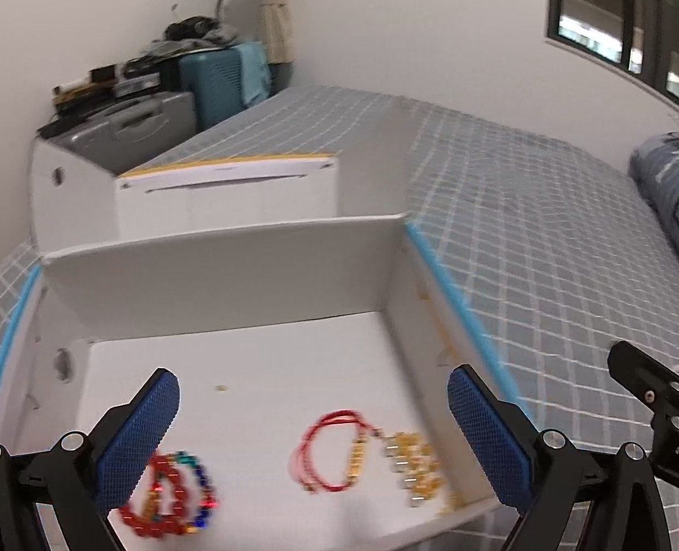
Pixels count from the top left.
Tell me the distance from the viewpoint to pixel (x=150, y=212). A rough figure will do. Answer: Around 42 centimetres.
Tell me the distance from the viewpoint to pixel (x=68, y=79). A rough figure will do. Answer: Around 60 centimetres.
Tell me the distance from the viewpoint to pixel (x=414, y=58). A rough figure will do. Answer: Around 101 centimetres.
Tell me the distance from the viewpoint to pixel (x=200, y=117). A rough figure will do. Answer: Around 90 centimetres.
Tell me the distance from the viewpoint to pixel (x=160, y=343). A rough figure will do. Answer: Around 30 centimetres.
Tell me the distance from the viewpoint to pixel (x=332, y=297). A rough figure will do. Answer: Around 33 centimetres.
